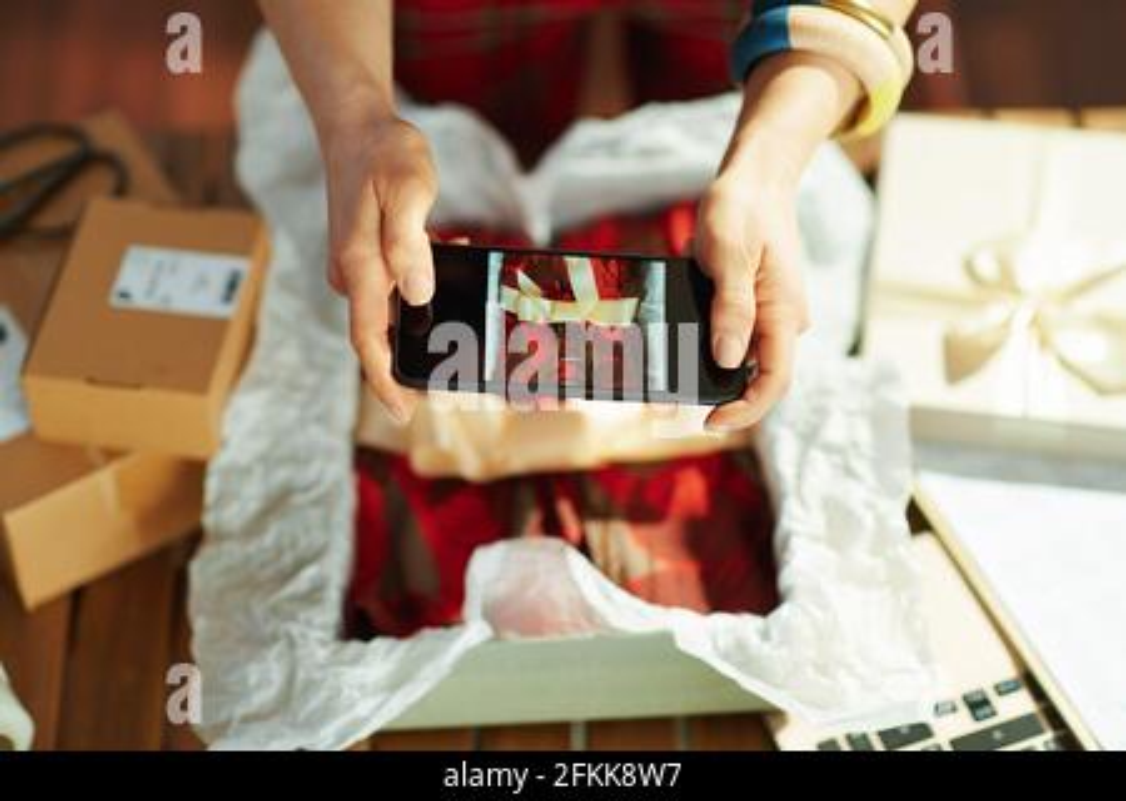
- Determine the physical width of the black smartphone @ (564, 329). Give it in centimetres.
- 6.1 cm
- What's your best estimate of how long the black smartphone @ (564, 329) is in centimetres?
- 15.0 cm
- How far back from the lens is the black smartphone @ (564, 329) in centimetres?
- 107.3 cm
